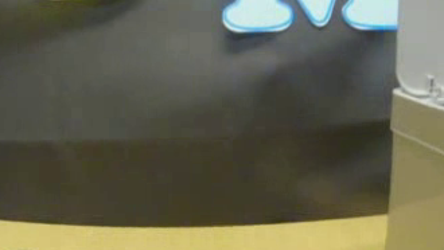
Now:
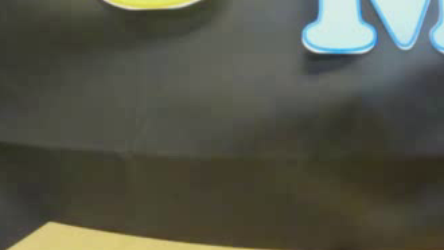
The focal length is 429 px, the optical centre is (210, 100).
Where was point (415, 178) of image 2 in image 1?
[339, 145]
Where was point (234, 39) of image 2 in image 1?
[156, 24]
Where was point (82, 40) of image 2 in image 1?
[5, 33]
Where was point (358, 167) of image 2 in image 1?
[283, 140]
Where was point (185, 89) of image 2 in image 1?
[109, 74]
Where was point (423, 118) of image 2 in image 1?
[341, 90]
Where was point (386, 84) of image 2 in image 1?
[304, 59]
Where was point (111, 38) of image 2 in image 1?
[34, 29]
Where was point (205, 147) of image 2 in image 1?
[133, 130]
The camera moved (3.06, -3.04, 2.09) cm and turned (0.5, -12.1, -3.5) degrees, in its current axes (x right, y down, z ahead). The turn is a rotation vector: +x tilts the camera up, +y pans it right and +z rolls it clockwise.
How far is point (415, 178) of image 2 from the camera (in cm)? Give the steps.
Match in image 1: (339, 145)
Lens distortion: too large to triangulate
Estimated depth ≈ 69.0 cm
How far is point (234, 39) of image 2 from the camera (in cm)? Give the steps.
Match in image 1: (156, 24)
Lens distortion: too large to triangulate
Estimated depth ≈ 75.8 cm
